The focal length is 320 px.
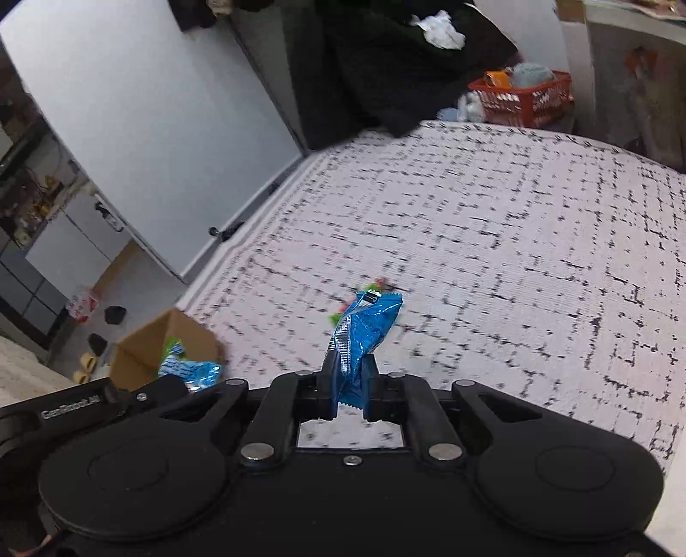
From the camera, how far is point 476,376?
0.241 m

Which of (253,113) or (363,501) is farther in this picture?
(253,113)

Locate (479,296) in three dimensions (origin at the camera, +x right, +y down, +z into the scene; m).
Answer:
(0.122, 0.014, 0.289)

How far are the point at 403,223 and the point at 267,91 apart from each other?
4.665 feet

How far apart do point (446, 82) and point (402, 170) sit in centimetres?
25.3

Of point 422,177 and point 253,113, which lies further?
point 253,113

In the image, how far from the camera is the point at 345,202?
0.473 metres

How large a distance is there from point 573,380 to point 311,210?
43.3 cm

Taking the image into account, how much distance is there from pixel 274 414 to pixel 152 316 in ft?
5.498

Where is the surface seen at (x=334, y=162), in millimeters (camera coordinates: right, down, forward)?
(-34, -222, 563)

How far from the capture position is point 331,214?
0.472 meters

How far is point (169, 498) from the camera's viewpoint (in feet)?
0.124

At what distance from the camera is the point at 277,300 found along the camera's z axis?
0.413 m

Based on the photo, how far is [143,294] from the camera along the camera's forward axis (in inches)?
62.63

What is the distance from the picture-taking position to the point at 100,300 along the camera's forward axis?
1.866m

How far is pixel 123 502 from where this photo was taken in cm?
3.3

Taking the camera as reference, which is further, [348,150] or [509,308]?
[348,150]
